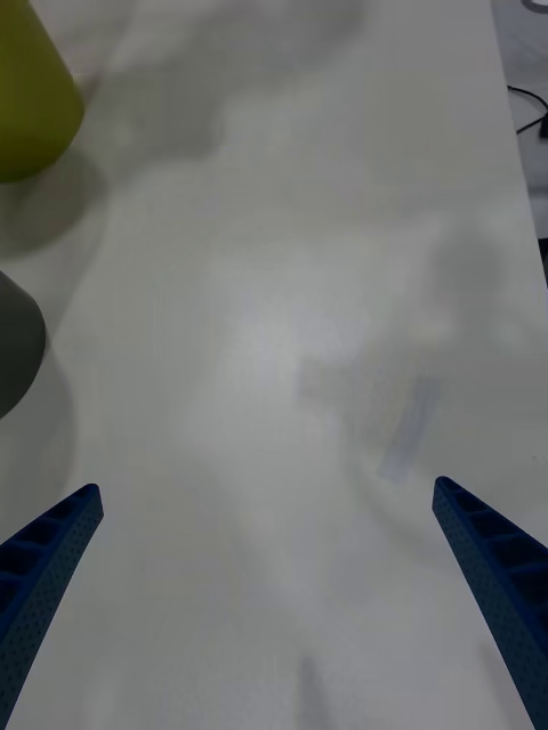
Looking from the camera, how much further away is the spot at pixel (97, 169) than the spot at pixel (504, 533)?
353mm

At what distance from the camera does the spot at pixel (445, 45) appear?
423mm

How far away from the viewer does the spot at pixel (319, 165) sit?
412mm

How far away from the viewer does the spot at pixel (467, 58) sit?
414mm

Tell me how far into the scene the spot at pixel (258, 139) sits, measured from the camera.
436mm

